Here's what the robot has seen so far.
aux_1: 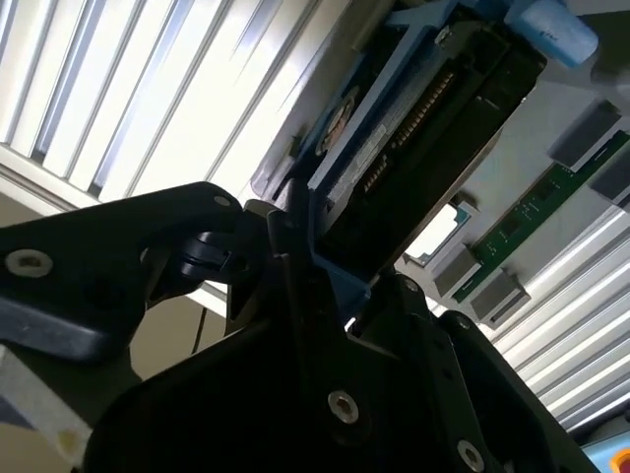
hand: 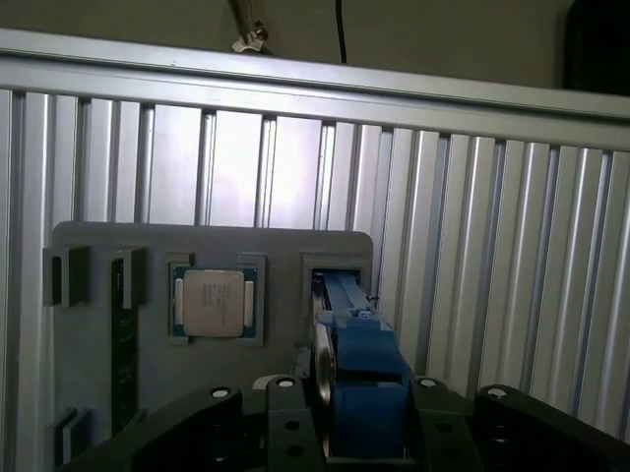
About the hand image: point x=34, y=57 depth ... 243 millimetres
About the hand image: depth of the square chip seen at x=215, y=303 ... 241 millimetres
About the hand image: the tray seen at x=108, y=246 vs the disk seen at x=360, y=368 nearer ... the disk
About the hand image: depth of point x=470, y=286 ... 276 millimetres
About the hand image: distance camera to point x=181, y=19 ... 961 millimetres
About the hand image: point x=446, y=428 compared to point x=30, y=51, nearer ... point x=446, y=428
